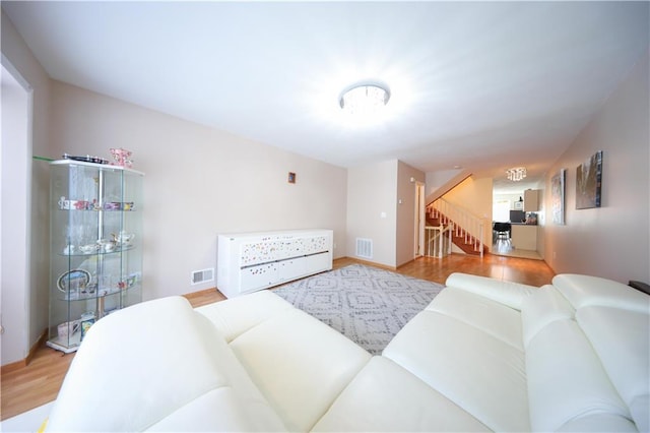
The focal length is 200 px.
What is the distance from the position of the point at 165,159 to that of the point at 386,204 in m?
3.71

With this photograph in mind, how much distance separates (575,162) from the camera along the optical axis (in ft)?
9.30

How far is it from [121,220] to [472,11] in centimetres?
328

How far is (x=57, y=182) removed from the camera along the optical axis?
1721 millimetres

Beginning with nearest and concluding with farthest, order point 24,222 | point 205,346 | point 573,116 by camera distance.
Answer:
1. point 205,346
2. point 24,222
3. point 573,116

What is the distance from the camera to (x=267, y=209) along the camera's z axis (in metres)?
3.43

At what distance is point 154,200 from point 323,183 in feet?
9.35

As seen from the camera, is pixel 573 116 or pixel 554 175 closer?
pixel 573 116

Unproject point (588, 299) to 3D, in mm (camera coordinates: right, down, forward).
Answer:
(1324, 416, 1002)

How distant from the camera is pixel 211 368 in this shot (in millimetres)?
597

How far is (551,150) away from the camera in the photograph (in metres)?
3.44

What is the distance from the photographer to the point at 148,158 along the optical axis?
2.29 metres

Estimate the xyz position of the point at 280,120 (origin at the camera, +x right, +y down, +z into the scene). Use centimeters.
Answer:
(-55, -119, 248)

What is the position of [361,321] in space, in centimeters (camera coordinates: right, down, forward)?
(38, 110, 209)

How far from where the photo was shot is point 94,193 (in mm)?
1857

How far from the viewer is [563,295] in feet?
4.00

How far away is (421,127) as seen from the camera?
2602 millimetres

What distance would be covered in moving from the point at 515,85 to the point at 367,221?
311cm

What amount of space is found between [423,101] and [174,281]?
3.51 m

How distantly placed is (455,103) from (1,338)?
4165mm

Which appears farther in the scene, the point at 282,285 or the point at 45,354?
the point at 282,285

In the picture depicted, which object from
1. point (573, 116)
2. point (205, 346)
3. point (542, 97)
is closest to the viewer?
point (205, 346)

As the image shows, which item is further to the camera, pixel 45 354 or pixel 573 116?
pixel 573 116
